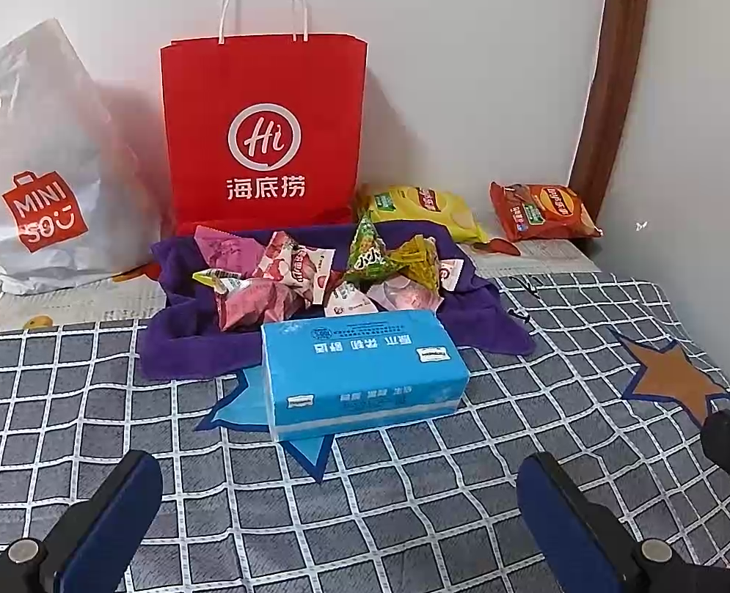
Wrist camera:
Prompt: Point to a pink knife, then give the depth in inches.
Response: not found

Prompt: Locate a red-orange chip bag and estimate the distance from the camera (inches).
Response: 541,210, 27.6 inches

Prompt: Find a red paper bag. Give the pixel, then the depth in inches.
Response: 265,128, 19.3 inches

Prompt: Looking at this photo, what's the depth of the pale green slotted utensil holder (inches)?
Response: not found

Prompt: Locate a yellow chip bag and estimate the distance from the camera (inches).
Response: 420,210, 25.0 inches

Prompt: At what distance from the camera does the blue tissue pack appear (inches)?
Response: 13.2

